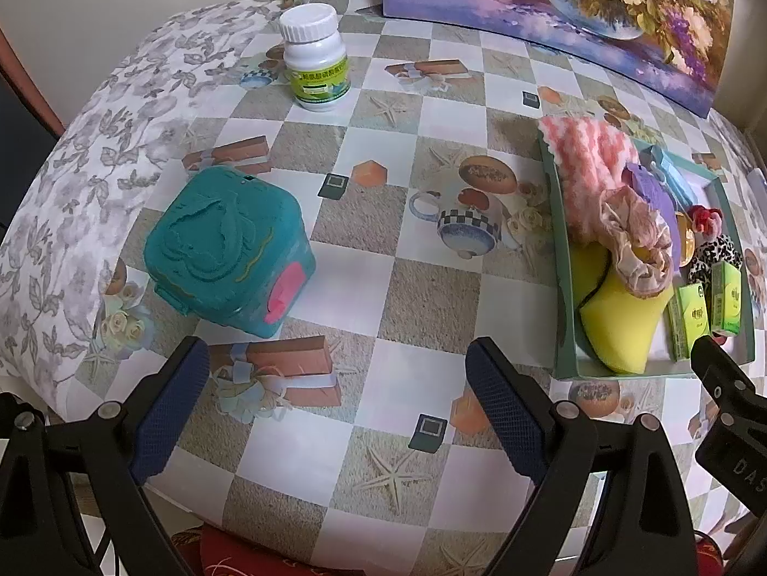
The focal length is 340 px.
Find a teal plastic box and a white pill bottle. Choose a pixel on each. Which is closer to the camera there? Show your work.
Teal plastic box: at (228, 250), depth ≈ 16.3 cm
White pill bottle: at (315, 58), depth ≈ 25.9 cm
Compare the depths: 16.3 < 25.9
Answer: teal plastic box
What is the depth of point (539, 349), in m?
0.20
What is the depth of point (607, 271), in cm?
18.7
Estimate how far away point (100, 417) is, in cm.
6.1
